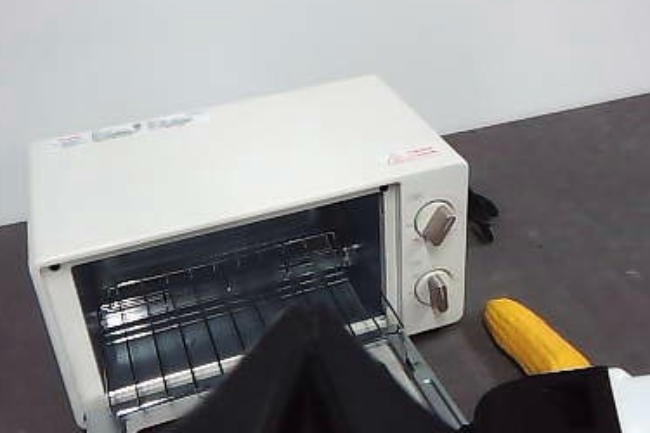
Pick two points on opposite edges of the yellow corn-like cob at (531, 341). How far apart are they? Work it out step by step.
Real span ≈ 4.2 cm
Opposite edges: (516, 360), (546, 324)
Apparent span = √((546 - 516)² + (360 - 324)²) = 47 px
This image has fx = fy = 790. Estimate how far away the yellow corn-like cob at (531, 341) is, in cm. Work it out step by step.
Distance from the camera = focal length · real span / apparent span = 790 · 4.2 / 47 = 70.6 cm
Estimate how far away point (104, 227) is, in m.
0.613
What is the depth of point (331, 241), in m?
0.847
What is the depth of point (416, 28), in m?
1.037
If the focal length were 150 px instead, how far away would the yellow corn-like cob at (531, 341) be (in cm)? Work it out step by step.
Distance from the camera = focal length · real span / apparent span = 150 · 4.2 / 47 = 13.4 cm
